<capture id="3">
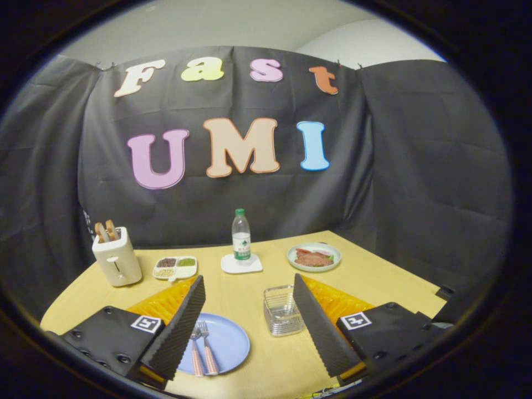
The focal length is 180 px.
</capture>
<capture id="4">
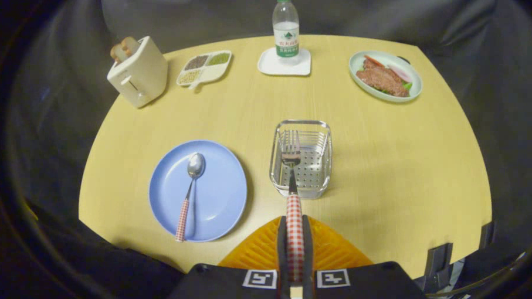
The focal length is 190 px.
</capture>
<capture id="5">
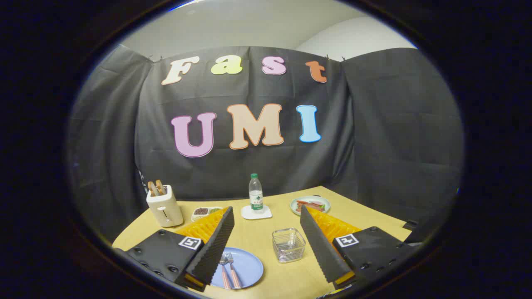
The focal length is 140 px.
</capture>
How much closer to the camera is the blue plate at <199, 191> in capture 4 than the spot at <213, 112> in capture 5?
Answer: 42.6 centimetres.
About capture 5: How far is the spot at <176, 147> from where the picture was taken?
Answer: 72.4 centimetres.
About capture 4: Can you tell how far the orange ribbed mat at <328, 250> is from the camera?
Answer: 8.8 centimetres.
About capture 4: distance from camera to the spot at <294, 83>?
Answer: 43.3 centimetres.
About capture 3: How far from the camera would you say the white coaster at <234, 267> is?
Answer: 57.2 centimetres.
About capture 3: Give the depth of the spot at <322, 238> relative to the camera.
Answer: 83.1 centimetres.
